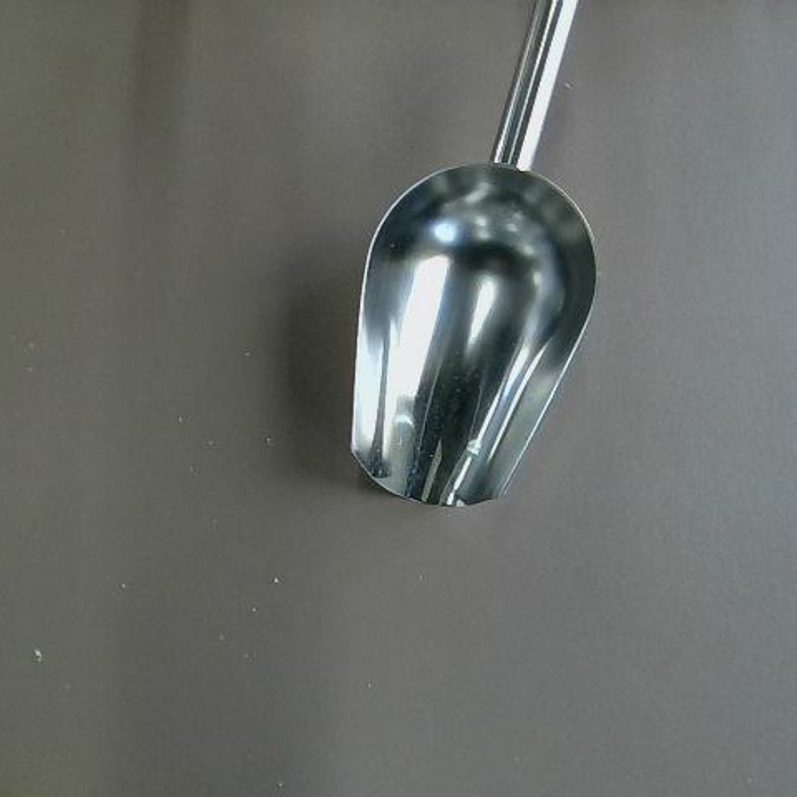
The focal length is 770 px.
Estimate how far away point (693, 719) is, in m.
0.329
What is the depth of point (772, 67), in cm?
37.3
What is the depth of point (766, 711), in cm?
32.8
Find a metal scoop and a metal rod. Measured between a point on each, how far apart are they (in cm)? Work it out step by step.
Metal scoop: pixel (480, 281), depth ~ 34.0 cm
Metal rod: pixel (527, 92), depth ~ 32.5 cm
Offset in the image plane ~ 8.0 cm
Depth offset = 34.0 - 32.5 = 1.5 cm
Straight-line distance = sqrt(offset in the image plane**2 + depth offset**2) = sqrt(8.0**2 + 1.5**2) = 8.1 cm
